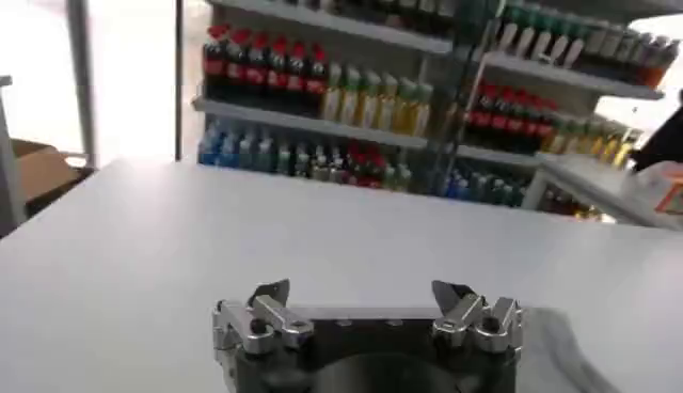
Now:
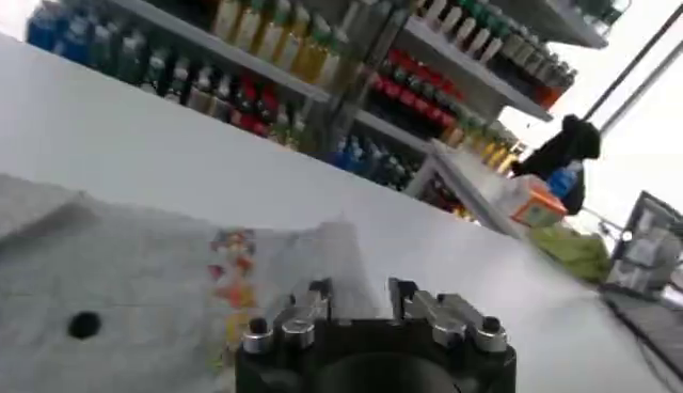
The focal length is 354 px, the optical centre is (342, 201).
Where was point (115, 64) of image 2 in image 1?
[256, 164]
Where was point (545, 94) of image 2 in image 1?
[647, 74]
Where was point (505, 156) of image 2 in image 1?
[618, 147]
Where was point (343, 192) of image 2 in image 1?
[499, 224]
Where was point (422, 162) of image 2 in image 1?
[531, 177]
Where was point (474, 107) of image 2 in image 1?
[568, 109]
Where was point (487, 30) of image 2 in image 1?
[564, 36]
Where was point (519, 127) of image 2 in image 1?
[624, 114]
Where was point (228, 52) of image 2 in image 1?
[335, 130]
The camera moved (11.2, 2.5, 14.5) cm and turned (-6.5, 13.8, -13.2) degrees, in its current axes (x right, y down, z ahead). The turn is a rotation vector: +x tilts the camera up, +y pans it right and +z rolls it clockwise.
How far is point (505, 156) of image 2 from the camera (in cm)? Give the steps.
Same point in image 1: (618, 147)
Lens distortion: small
With the camera's turn undone = (618, 147) rotated by (6.5, -13.8, 13.2) degrees = (512, 164)
Shift in y = 164 - 156 = 8 px, too small to triangulate
Depth: about 160.3 cm
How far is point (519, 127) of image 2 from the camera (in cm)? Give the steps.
Same point in image 1: (624, 114)
Lens distortion: small
With the camera's turn undone = (624, 114) rotated by (6.5, -13.8, 13.2) degrees = (524, 137)
Shift in y = 137 - 127 = 10 px
Pixels from centre = 137 - 201 = -64 px
Depth = (focal length * move down - pixels from centre * move ahead) / shift = (354 * 2.5 - (-64) * 14.5) / 10 = (885 - (-928)) / 10 = 1813 / 10 = 181.3 cm
